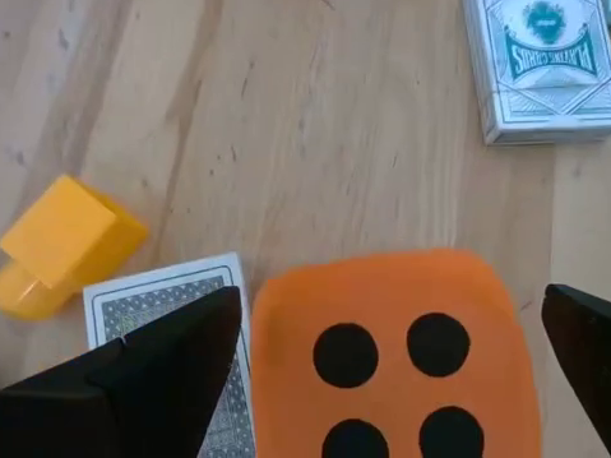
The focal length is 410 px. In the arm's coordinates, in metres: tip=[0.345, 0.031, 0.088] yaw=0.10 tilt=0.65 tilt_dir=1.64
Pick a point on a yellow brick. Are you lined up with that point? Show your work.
Yellow brick: at (59, 241)
Going straight down, the gripper lands at: (371, 323)
Gap right in the image ≈ -0.124 m
Gap up in the image ≈ 0.028 m
Image right, in the arm's axes = (cos(yaw), sin(yaw)) = (cos(0.10), sin(0.10)) = (0.995, 0.100)
Image up, in the arm's axes = (-sin(yaw), cos(yaw)) = (-0.100, 0.995)
Move = gap right × image right + gap up × image up = -0.124 × (0.995, 0.100) + 0.028 × (-0.100, 0.995) = (-0.126, 0.015) m
Target = tip + move = (0.345, 0.031) + (-0.126, 0.015) = (0.219, 0.046) m
Length of the move = √((-0.126)² + 0.015²) = 0.127 m
Lined up (within 0.02 m)? 0.127 ≥ 0.02, so no
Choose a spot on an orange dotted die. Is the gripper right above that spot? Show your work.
Orange dotted die: at (396, 350)
Going straight down, the gripper lands at: (371, 323)
Gap right in the image ≈ 0.002 m
Gap up in the image ≈ -0.013 m
Image right, in the arm's axes = (cos(yaw), sin(yaw)) = (cos(0.10), sin(0.10)) = (0.995, 0.100)
Image up, in the arm's axes = (-sin(yaw), cos(yaw)) = (-0.100, 0.995)
Move = gap right × image right + gap up × image up = 0.002 × (0.995, 0.100) + (-0.013) × (-0.100, 0.995) = (0.003, -0.013) m
Target = tip + move = (0.345, 0.031) + (0.003, -0.013) = (0.348, 0.018) m
Length of the move = √(0.003² + (-0.013)²) = 0.013 m
Lined up (within 0.02 m)? 0.013 < 0.02, so yes
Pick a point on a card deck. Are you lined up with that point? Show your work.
Card deck: at (140, 306)
Going straight down, the gripper lands at: (371, 323)
Gap right in the image ≈ -0.096 m
Gap up in the image ≈ 0.005 m
Image right, in the arm's axes = (cos(yaw), sin(yaw)) = (cos(0.10), sin(0.10)) = (0.995, 0.100)
Image up, in the arm's axes = (-sin(yaw), cos(yaw)) = (-0.100, 0.995)
Move = gap right × image right + gap up × image up = -0.096 × (0.995, 0.100) + 0.005 × (-0.100, 0.995) = (-0.096, -0.005) m
Target = tip + move = (0.345, 0.031) + (-0.096, -0.005) = (0.249, 0.026) m
Length of the move = √((-0.096)² + (-0.005)²) = 0.096 m
Lined up (within 0.02 m)? 0.096 ≥ 0.02, so no
